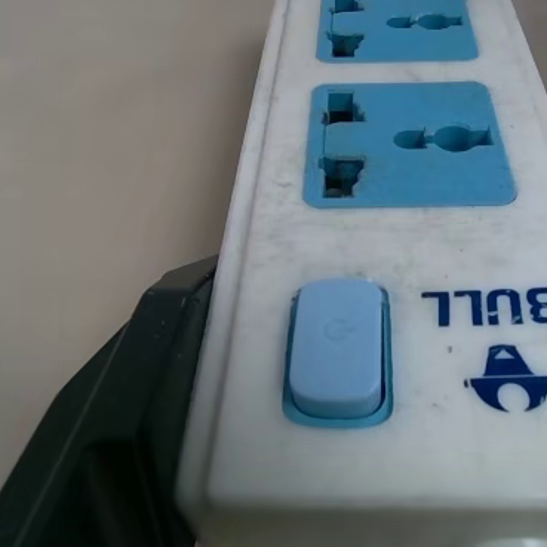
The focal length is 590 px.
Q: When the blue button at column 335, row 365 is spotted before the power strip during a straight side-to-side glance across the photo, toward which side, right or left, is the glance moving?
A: Right
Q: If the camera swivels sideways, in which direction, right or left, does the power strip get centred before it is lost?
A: Right
